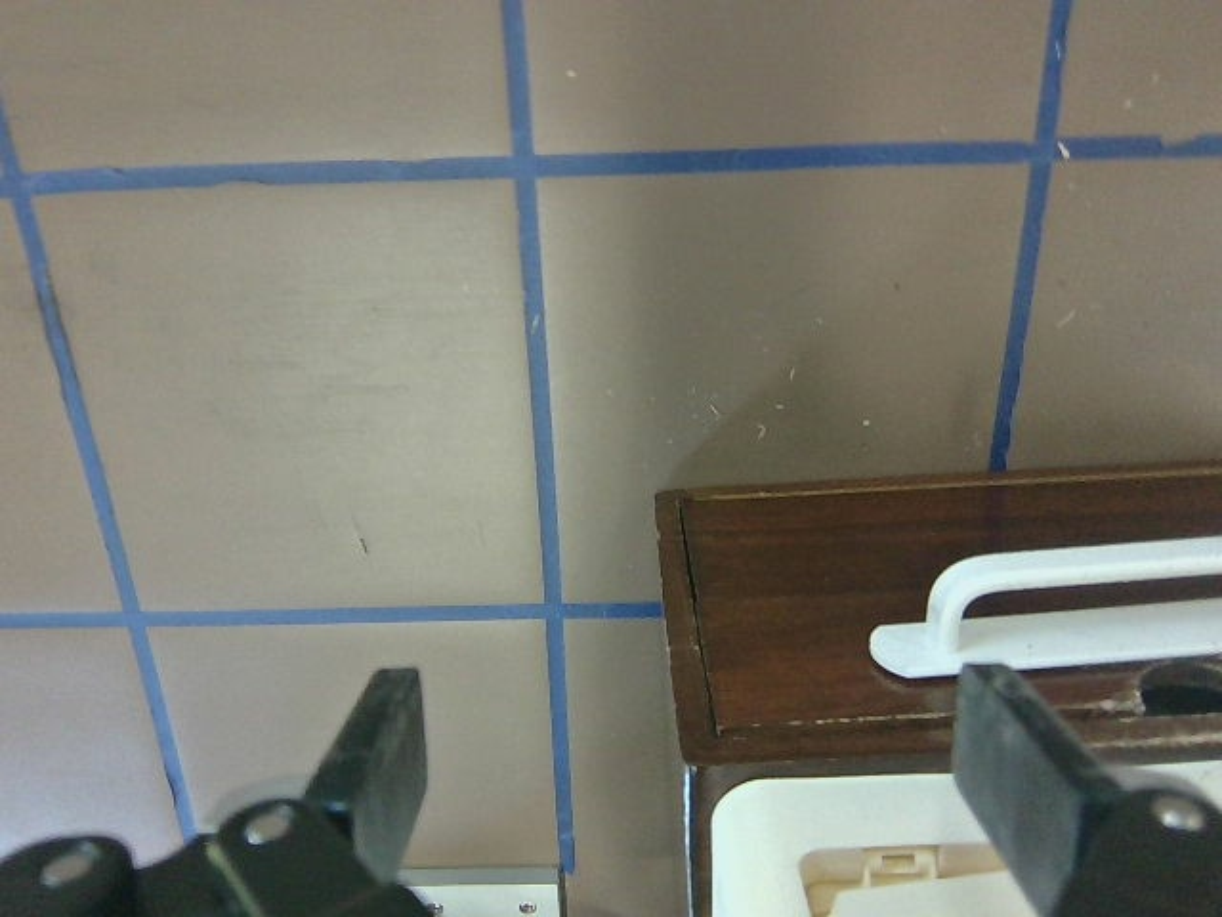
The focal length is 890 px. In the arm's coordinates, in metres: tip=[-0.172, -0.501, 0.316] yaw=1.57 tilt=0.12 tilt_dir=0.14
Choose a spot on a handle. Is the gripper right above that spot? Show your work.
Handle: pixel (930, 648)
Where the gripper would land: (650, 343)
Error right in the image ≈ 0.093 m
Error up in the image ≈ -0.079 m
Image right, in the arm's axes = (cos(yaw), sin(yaw)) = (cos(1.57), sin(1.57)) = (0.001, 1.000)
Image up, in the arm's axes = (-sin(yaw), cos(yaw)) = (-1.000, 0.001)
Move = error right × image right + error up × image up = 0.093 × (0.001, 1.000) + (-0.079) × (-1.000, 0.001) = (0.079, 0.093) m
Target = tip + move = (-0.172, -0.501) + (0.079, 0.093) = (-0.093, -0.408) m
Distance to move = √(0.079² + 0.093²) = 0.122 m
Lined up (within 0.02 m)? 0.122 ≥ 0.02, so no
